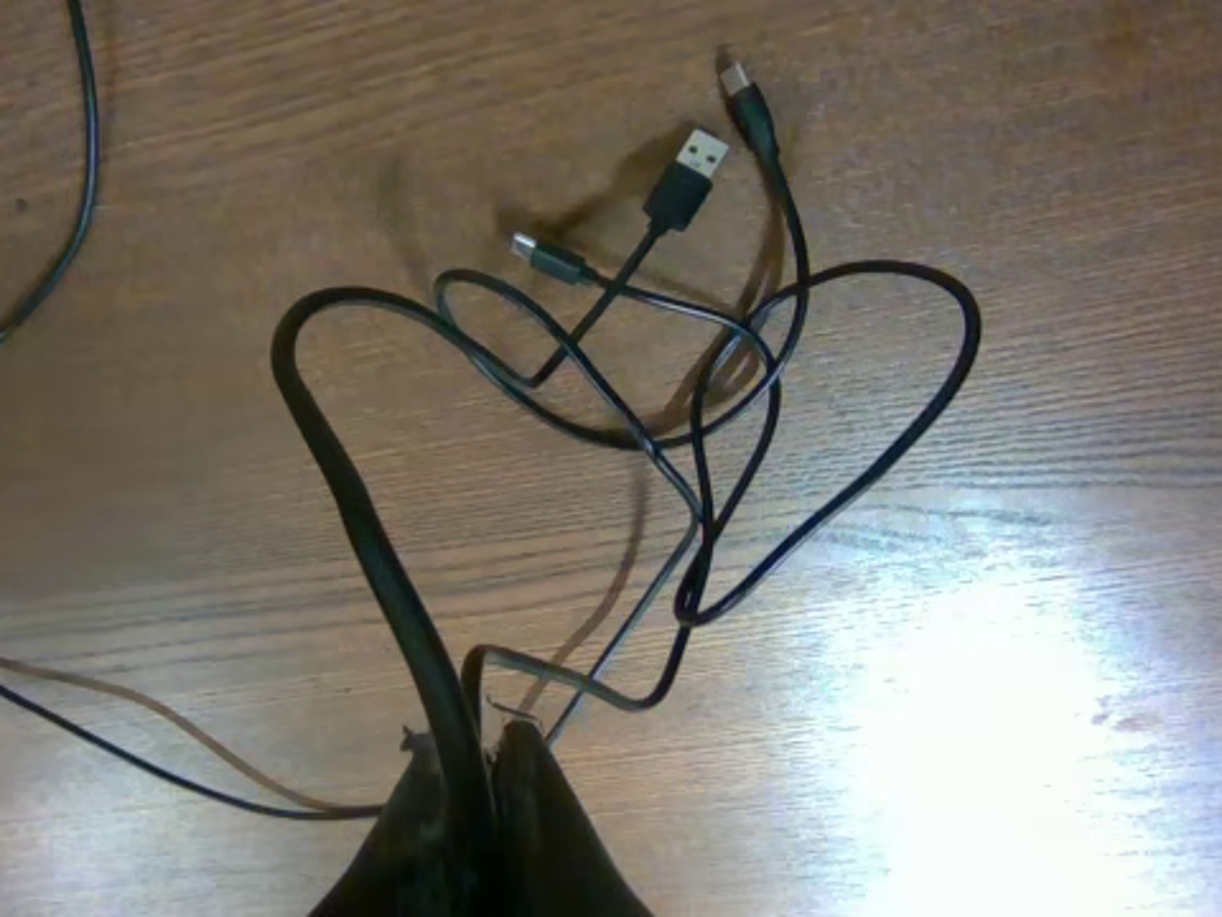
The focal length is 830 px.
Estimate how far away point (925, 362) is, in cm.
26.5
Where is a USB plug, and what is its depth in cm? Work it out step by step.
Location: (673, 202)
Edge pixels: (658, 228), (712, 138)
Size in pixels = sqrt((712 - 658)**2 + (228 - 138)**2) = 105 px
Actual size ~ 3.0 cm
Depth = focal length * actual size / size in pixels = 830 * 3.0 / 105 = 23.7 cm
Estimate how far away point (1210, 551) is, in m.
0.28
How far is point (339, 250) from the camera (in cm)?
26.9
